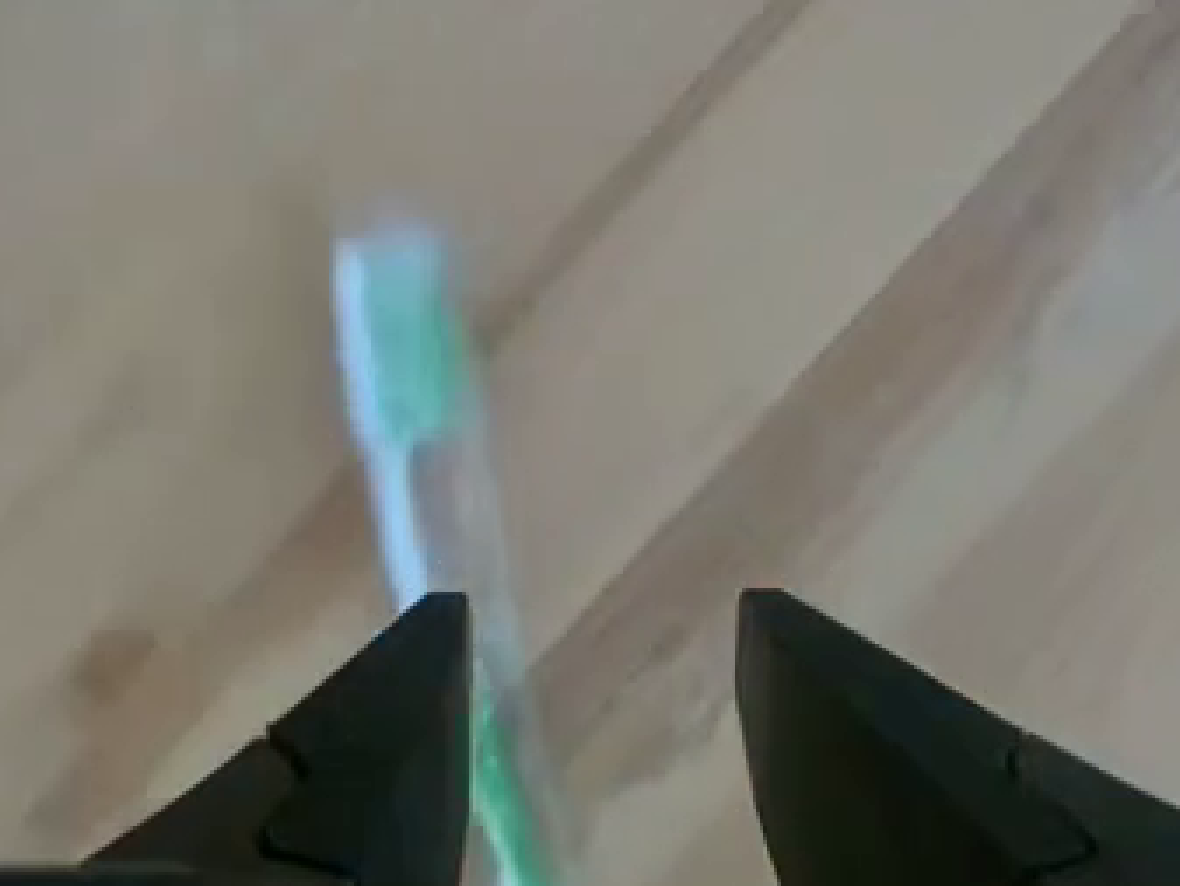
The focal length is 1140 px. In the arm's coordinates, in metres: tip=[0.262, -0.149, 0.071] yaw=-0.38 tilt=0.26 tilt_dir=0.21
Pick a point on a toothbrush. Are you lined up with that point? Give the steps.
Toothbrush: pixel (400, 337)
Where the gripper would land: (453, 452)
Offset right in the image ≈ -0.009 m
Offset up in the image ≈ 0.019 m
Image right, in the arm's axes = (cos(yaw), sin(yaw)) = (cos(-0.38), sin(-0.38)) = (0.929, -0.371)
Image up, in the arm's axes = (-sin(yaw), cos(yaw)) = (0.371, 0.929)
Move = offset right × image right + offset up × image up = -0.009 × (0.929, -0.371) + 0.019 × (0.371, 0.929) = (-0.001, 0.021) m
New position = tip + move = (0.262, -0.149) + (-0.001, 0.021) = (0.261, -0.128) m
Length of the move = √((-0.001)² + 0.021²) = 0.021 m
Lined up (within 0.02 m)? 0.021 ≥ 0.02, so no
